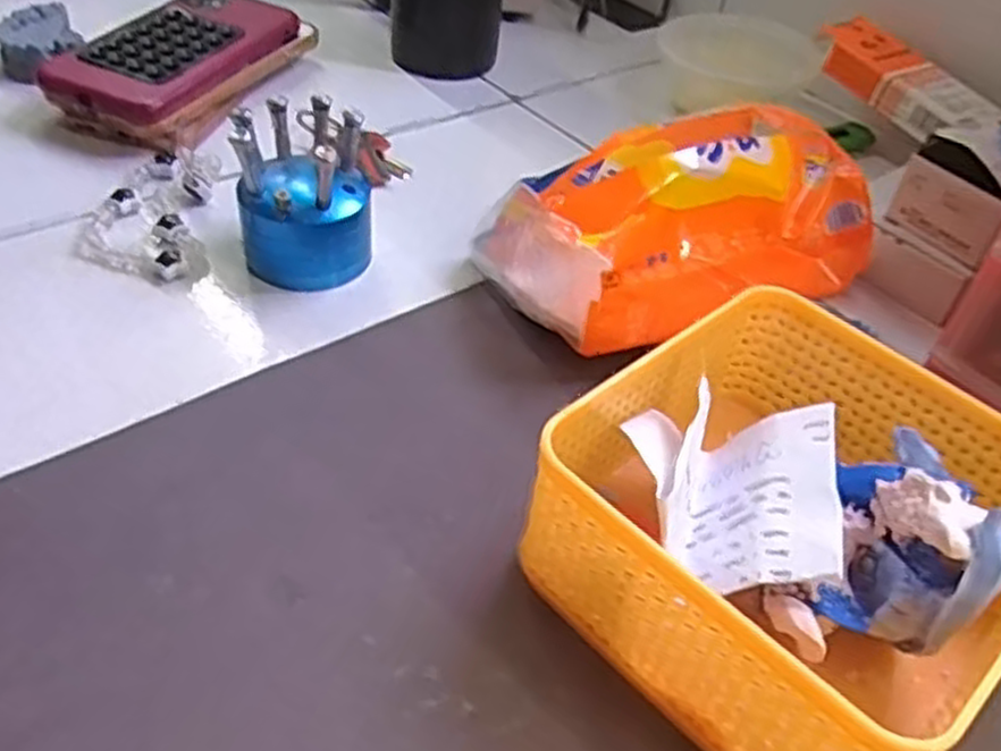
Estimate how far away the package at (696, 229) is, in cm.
39.2
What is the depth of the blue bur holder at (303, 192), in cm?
39.4
